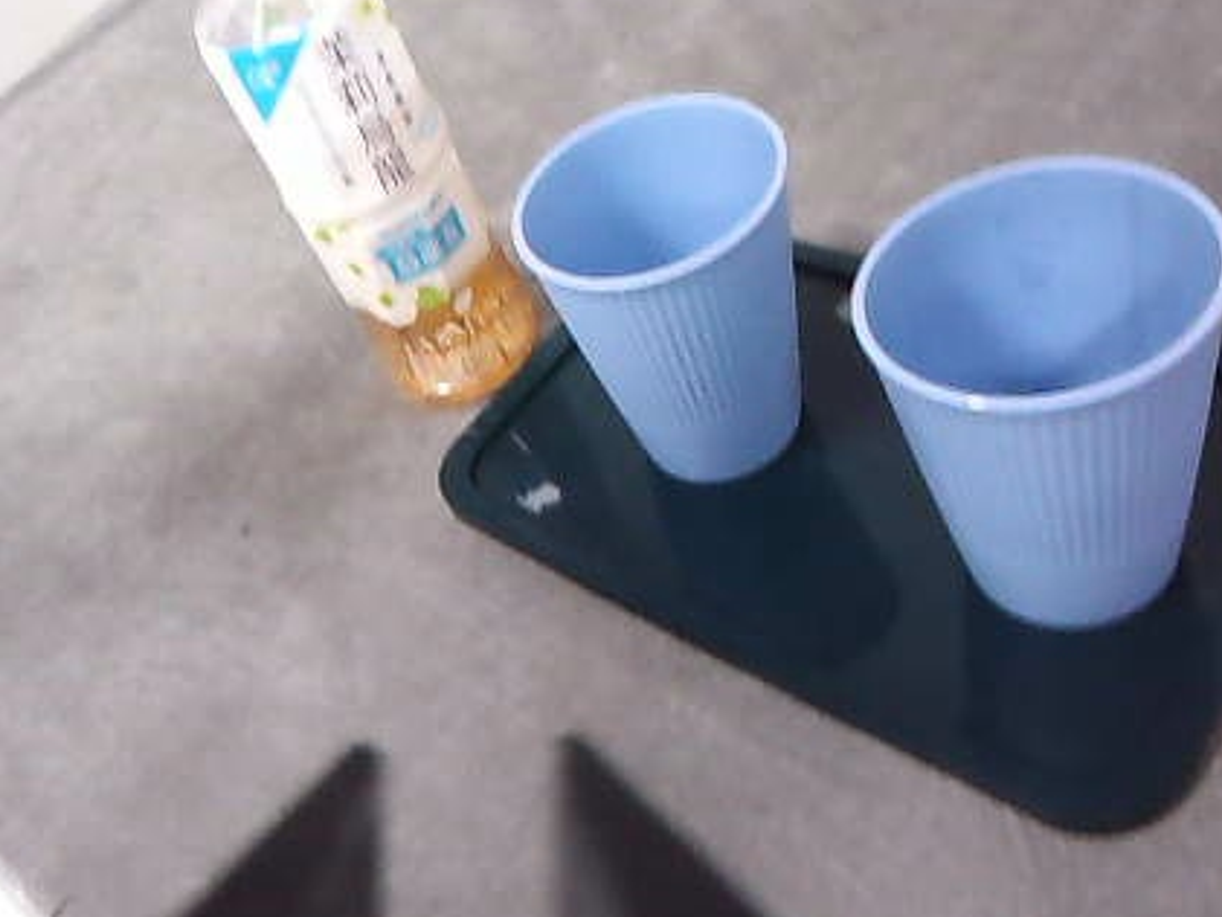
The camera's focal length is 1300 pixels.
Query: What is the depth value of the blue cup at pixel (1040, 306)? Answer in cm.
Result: approx. 35.4 centimeters
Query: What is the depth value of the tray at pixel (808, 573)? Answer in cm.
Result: approx. 40.5 centimeters
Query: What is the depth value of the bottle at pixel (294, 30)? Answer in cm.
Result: approx. 40.5 centimeters
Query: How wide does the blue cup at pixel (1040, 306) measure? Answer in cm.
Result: approx. 7.9 centimeters
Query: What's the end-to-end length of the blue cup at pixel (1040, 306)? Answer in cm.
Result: approx. 11.5 centimeters
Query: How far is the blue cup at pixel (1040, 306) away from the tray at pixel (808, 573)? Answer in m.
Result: approx. 0.104 meters
